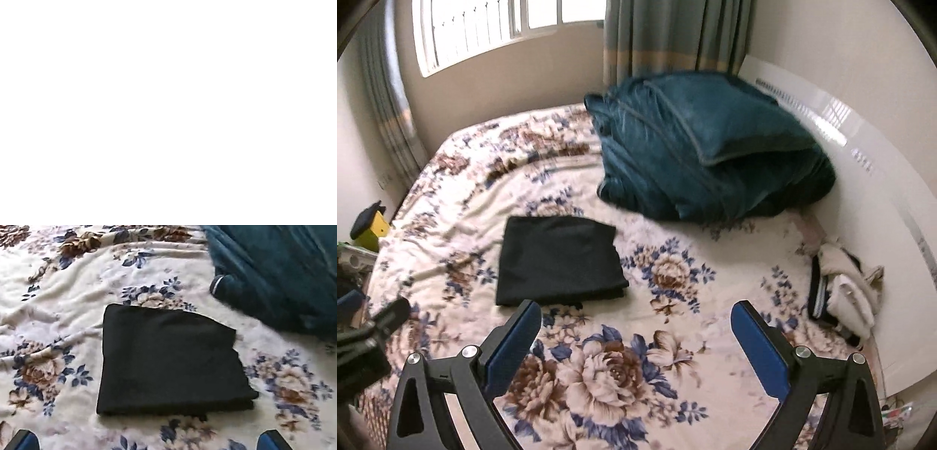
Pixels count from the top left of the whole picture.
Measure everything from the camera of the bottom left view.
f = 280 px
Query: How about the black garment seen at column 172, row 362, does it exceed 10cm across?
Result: Yes
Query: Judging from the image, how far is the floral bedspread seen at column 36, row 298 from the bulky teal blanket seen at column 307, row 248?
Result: 69.6cm
